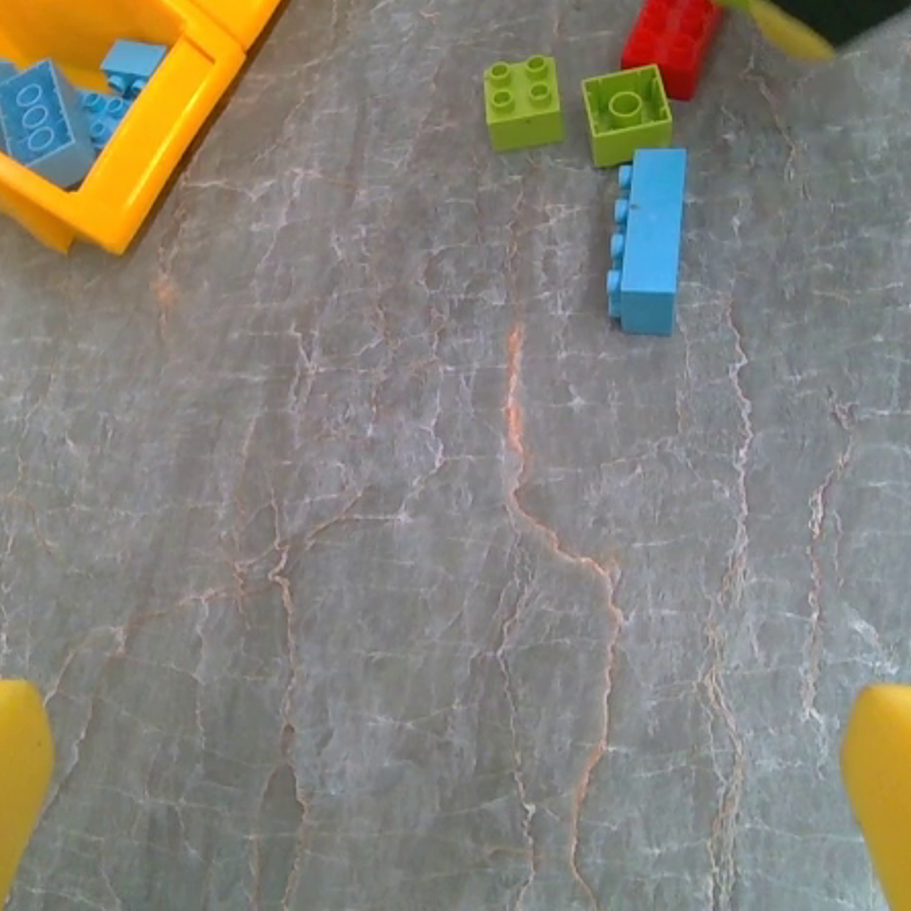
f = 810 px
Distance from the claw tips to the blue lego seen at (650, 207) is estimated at 246 millimeters.
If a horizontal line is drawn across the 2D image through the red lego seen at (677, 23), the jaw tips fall below it.
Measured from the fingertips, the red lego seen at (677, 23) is 343 millimeters away.
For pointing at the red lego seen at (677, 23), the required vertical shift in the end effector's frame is up.
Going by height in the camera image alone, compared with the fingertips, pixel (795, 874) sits lower.
